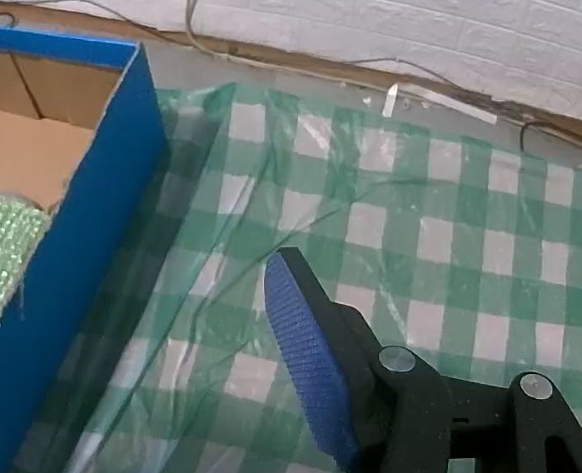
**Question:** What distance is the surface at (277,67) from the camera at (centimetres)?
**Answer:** 96.9 cm

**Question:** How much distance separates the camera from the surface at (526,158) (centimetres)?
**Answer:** 42.7 cm

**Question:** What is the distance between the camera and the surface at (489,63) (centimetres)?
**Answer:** 86.5 cm

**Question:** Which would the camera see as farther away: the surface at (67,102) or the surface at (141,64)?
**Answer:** the surface at (67,102)

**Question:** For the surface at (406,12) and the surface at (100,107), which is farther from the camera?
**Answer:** the surface at (406,12)

